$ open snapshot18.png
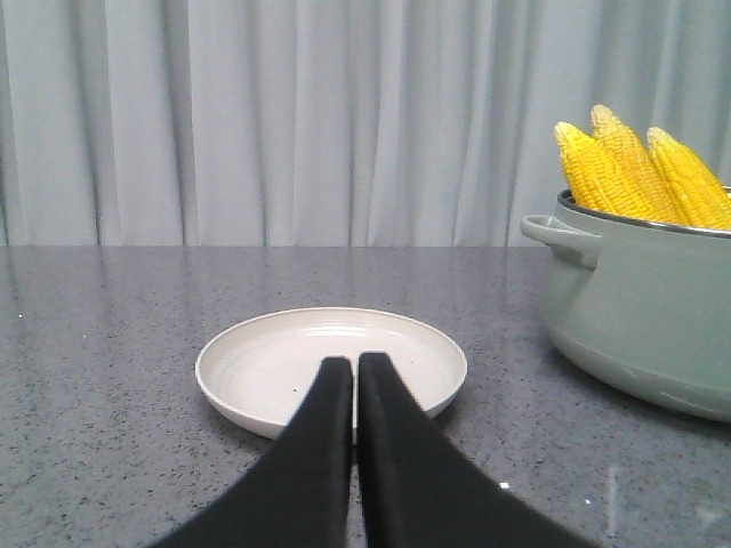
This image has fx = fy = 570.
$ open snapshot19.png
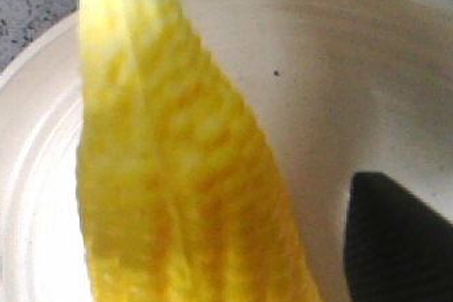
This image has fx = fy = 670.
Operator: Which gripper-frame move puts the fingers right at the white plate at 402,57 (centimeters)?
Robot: right by 5.3 / up by 1.5 / forward by 4.0
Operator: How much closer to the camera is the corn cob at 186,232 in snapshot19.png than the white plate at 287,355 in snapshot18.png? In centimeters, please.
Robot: 33.3
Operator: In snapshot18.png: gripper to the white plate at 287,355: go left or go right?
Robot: left
